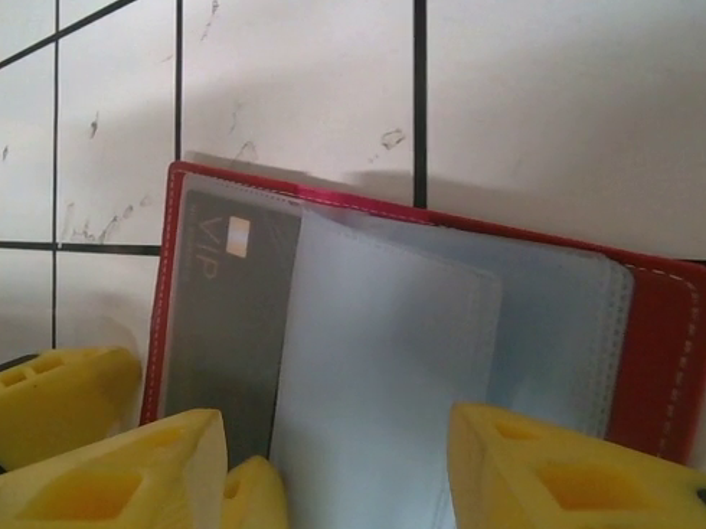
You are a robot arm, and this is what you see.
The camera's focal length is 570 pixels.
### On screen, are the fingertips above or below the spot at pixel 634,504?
above

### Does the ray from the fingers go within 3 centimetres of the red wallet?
no

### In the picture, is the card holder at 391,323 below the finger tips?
no

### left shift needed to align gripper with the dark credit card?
yes

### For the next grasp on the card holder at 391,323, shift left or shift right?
right

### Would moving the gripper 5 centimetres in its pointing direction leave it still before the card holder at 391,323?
no

